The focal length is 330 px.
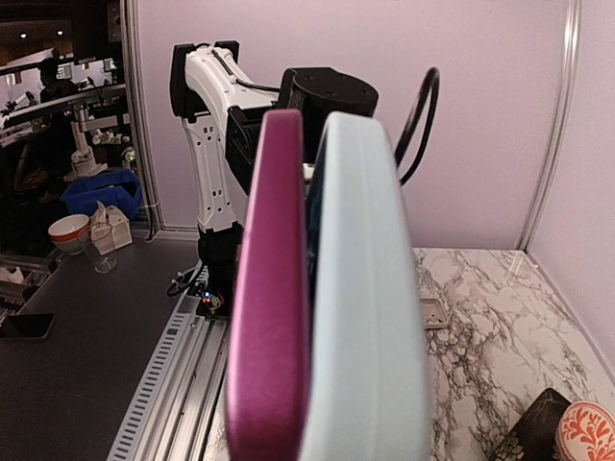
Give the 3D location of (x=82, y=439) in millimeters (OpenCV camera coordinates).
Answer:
(-310, 301, 334)

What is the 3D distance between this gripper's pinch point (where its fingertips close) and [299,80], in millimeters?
181

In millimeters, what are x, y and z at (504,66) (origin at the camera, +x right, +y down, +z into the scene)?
(478, -377, 608)

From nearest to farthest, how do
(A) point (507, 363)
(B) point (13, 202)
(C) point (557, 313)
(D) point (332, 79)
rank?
(D) point (332, 79) → (A) point (507, 363) → (C) point (557, 313) → (B) point (13, 202)

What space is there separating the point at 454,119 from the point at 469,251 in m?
0.331

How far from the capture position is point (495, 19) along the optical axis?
557 millimetres

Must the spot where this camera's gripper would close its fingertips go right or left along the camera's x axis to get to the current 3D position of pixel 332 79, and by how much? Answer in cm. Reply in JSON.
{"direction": "right", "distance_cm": 2.1}

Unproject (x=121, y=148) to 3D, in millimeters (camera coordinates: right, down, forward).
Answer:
(-689, -309, 1132)

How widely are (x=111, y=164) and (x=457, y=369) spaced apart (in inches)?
52.77

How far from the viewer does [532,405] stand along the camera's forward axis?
14.08 inches

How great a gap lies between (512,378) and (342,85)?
527 mm

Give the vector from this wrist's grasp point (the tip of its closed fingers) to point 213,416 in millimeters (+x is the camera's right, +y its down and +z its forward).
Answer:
(-121, 210, 308)

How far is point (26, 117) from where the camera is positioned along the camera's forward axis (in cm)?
59.2

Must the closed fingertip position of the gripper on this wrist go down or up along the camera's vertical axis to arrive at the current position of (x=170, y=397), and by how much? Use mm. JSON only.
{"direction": "down", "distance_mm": 198}

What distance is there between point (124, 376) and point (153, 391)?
0.198 ft

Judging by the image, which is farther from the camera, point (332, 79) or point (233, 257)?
point (233, 257)

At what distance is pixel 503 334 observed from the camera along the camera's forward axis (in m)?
0.520

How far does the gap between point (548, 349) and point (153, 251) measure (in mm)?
890

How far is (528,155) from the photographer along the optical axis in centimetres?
70.3

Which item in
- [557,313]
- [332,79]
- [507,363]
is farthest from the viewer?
[557,313]

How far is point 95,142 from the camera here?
1.120 meters

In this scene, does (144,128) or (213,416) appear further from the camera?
(144,128)

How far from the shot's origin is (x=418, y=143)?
71.8 cm

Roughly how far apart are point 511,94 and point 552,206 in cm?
30.7

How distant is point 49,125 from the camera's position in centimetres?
258.5

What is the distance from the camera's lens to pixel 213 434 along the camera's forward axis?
37.5cm
